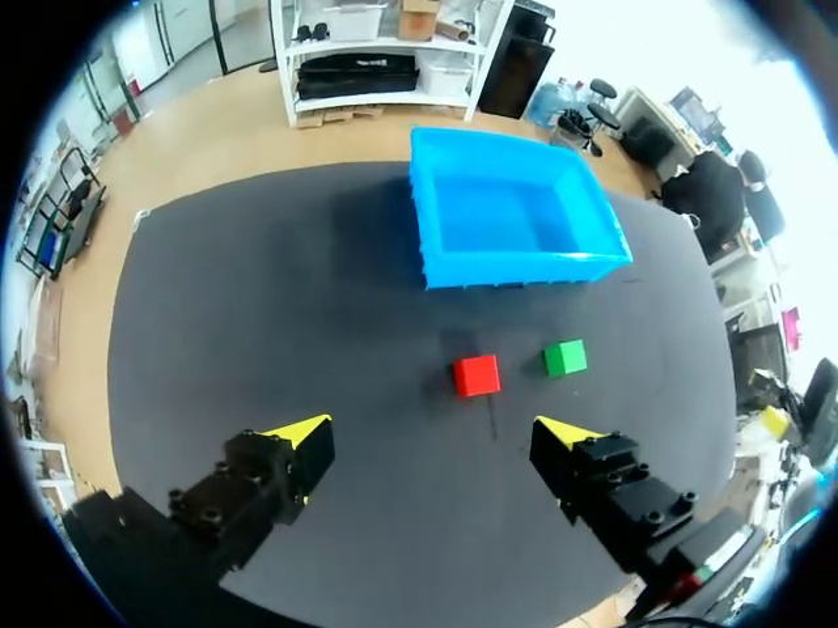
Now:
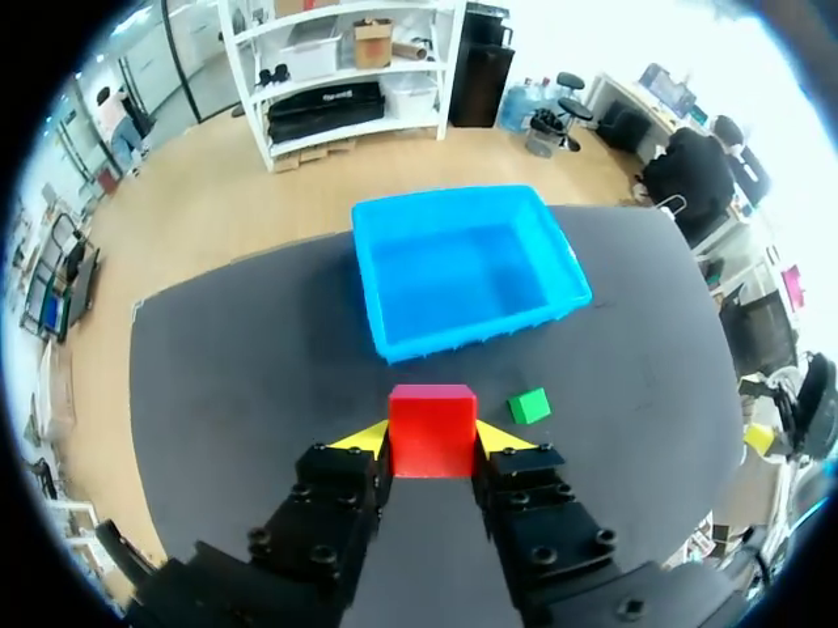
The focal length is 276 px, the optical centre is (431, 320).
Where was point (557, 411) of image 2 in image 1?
[591, 368]
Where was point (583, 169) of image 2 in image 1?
[602, 174]
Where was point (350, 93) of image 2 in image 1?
[384, 62]
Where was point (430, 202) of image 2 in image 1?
[487, 142]
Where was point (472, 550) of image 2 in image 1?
[490, 518]
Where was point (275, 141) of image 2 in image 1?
[302, 98]
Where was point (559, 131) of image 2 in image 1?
[586, 133]
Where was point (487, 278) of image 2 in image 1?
[530, 227]
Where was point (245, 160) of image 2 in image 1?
[268, 113]
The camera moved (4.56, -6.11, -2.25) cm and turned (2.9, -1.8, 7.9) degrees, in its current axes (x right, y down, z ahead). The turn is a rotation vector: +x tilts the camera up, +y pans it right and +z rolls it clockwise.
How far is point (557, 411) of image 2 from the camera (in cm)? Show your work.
Match in image 1: (591, 368)
Lens distortion: too large to triangulate
Depth ≈ 28.3 cm
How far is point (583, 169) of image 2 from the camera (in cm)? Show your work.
Match in image 1: (602, 174)
Lens distortion: too large to triangulate
Depth ≈ 159.4 cm
